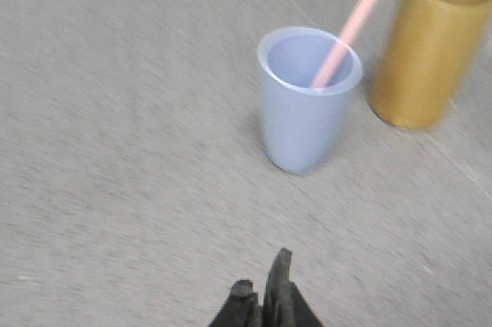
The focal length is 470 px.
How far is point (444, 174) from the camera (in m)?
0.46
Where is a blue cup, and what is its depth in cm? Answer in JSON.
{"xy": [303, 115], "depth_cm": 36.6}
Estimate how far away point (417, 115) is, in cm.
47.2
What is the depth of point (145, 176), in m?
0.42
